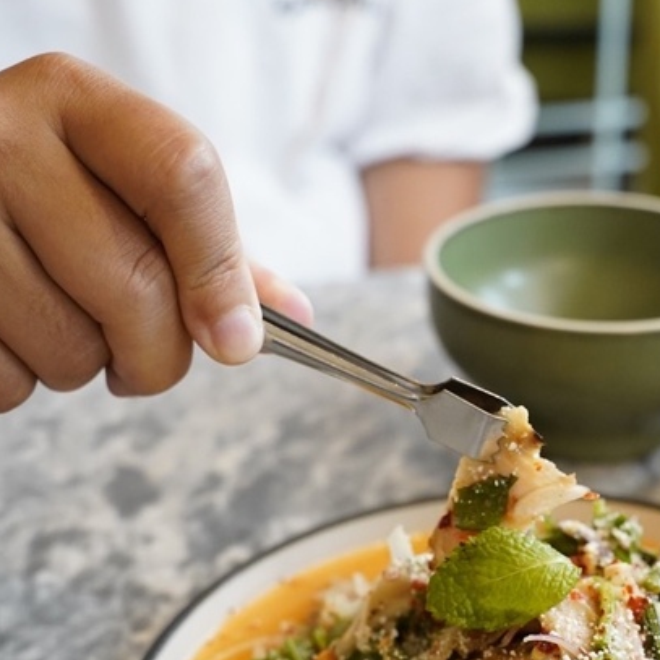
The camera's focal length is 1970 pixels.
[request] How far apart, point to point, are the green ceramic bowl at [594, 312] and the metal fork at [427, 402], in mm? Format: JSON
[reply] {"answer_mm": 214}
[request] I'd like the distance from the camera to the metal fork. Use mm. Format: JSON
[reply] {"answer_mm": 559}
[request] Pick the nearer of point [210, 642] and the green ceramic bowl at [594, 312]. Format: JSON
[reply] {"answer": "point [210, 642]"}
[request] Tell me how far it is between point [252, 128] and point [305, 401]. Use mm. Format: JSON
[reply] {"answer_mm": 283}
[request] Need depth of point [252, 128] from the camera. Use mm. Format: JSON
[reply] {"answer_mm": 1013}
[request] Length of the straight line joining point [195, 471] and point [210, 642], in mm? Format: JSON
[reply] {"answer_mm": 145}
